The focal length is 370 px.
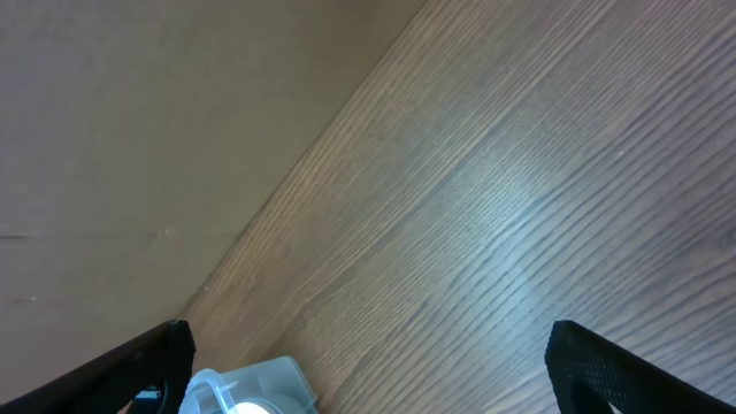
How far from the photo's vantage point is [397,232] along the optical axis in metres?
0.44

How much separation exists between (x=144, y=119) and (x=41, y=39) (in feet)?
0.31

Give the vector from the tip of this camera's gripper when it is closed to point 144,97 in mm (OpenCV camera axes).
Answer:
(-190, -128, 224)

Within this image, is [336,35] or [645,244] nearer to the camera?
[645,244]

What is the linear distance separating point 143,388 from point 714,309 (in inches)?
15.81

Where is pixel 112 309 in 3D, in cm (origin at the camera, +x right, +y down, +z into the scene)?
(-34.7, 14.4, 50.8)

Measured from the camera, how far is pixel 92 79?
283 millimetres

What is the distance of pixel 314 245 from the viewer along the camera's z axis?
0.50 meters

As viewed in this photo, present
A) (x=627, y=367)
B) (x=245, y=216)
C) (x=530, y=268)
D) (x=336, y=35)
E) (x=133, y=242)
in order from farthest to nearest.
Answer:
(x=245, y=216)
(x=133, y=242)
(x=336, y=35)
(x=530, y=268)
(x=627, y=367)

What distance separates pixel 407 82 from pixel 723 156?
0.992 feet

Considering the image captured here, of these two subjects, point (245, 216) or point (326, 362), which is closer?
point (326, 362)

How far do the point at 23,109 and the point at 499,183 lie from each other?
1.344 feet

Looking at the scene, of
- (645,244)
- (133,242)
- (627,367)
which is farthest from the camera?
(133,242)

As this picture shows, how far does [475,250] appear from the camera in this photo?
15.63 inches

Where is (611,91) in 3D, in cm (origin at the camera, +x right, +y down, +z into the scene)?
(22.9, -10.6, 34.4)

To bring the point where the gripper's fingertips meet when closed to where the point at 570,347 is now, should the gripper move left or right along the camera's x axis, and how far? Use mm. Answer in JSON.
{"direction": "right", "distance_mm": 47}

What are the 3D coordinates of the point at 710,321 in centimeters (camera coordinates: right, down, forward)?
(28.2, 9.4, 30.2)

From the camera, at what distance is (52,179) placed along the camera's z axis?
1.054 feet

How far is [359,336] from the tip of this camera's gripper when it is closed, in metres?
0.39

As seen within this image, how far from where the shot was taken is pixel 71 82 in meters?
0.28

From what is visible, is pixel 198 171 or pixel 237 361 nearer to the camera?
pixel 198 171

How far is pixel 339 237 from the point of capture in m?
0.48

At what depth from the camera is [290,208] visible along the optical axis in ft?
1.73

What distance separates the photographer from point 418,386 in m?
0.42

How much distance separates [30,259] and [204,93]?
0.24m

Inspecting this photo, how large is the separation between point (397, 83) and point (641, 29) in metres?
0.24

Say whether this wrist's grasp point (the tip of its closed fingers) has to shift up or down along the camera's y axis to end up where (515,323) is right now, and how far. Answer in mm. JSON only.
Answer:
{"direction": "down", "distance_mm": 84}
